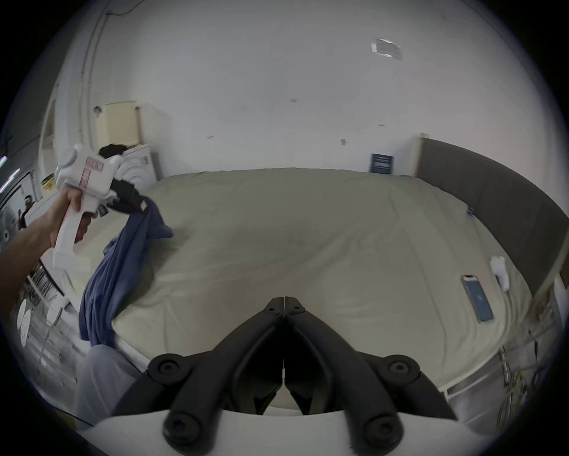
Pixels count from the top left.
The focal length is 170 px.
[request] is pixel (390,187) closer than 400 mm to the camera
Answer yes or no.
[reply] No.
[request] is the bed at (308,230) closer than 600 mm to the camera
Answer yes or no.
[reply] Yes.
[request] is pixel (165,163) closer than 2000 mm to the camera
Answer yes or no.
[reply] Yes.
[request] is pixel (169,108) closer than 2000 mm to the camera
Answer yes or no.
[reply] Yes.
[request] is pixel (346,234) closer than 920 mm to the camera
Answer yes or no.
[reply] Yes.
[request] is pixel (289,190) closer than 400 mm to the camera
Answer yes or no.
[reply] No.
